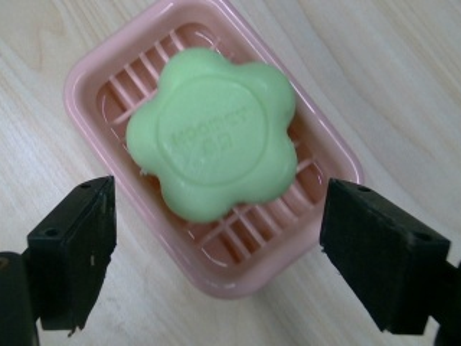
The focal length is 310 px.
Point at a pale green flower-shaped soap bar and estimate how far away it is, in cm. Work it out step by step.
Pixel: (208, 140)
Edge pixels: (211, 52), (211, 219)
Apparent size = 219 - 52 = 167 px
True size: about 6.0 cm
Depth = focal length * true size / apparent size = 310 * 6.0 / 167 = 11.1 cm
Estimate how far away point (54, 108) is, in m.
0.168
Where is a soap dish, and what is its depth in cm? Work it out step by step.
Pixel: (229, 253)
Edge pixels: (123, 28), (300, 254)
Apparent size = sqrt((300 - 123)^2 + (254 - 28)^2) = 287 px
True size: about 12.0 cm
Depth = focal length * true size / apparent size = 310 * 12.0 / 287 = 13.0 cm
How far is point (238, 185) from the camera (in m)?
0.108
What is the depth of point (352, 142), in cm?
15.7
